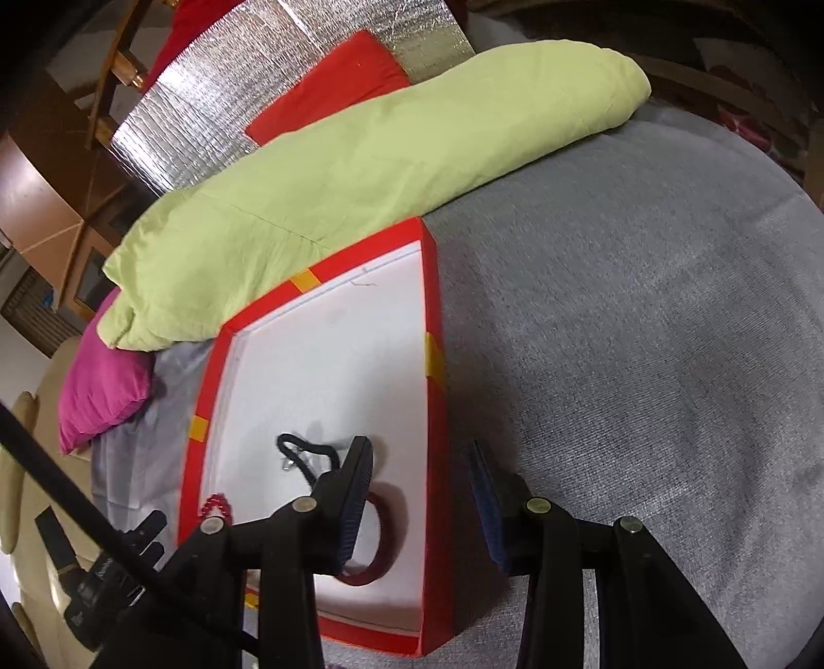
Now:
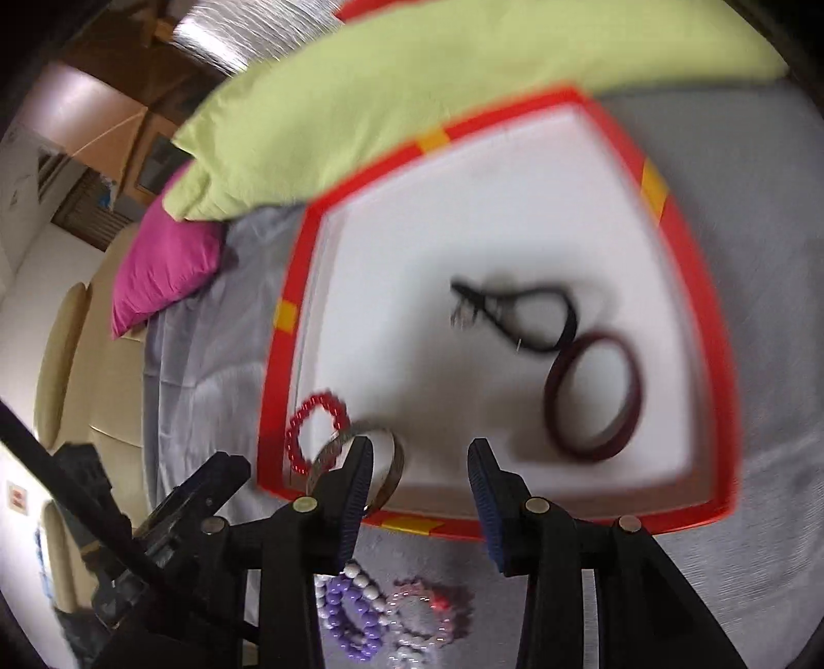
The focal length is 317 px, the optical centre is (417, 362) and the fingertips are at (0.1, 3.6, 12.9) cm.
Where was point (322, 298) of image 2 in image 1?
[222, 423]
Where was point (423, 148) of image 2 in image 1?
[297, 289]
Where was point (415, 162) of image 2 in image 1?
[293, 301]
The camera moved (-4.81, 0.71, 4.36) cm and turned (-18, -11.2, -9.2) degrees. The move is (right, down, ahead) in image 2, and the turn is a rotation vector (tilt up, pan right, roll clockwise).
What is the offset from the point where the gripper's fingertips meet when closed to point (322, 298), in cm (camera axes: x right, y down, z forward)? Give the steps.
Match in image 1: (222, 423)
Lens distortion: too large to triangulate
Estimated depth ≈ 25.2 cm
Right of the camera ≈ -7.9 cm
Down from the camera ≈ -5.3 cm
From the fingertips = (right, down, depth) − fingertips = (-7.9, -5.3, 25.2) − (0.1, 3.6, 12.9) = (-8.0, -8.9, 12.3) cm
Between the fingers? no
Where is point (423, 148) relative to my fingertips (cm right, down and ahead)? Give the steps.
Match in image 1: (297, 289)
Lens distortion: too large to triangulate
Estimated depth ≈ 21.6 cm
Right of the camera ≈ 0.5 cm
Down from the camera ≈ -17.4 cm
From the fingertips = (right, down, depth) − fingertips = (0.5, -17.4, 21.6) − (0.1, 3.6, 12.9) = (0.4, -21.0, 8.7) cm
Between the fingers? no
